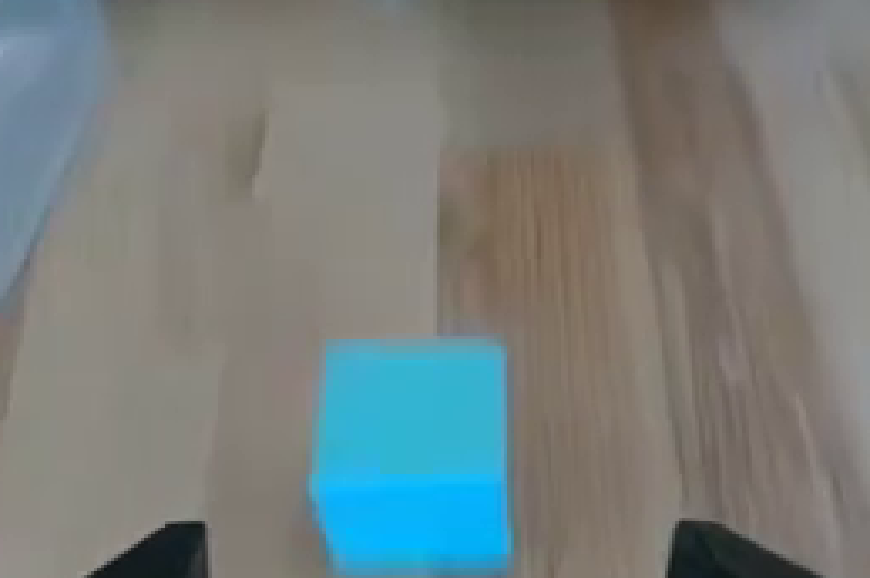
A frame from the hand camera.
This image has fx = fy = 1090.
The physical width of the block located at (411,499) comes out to 1.2 inches.
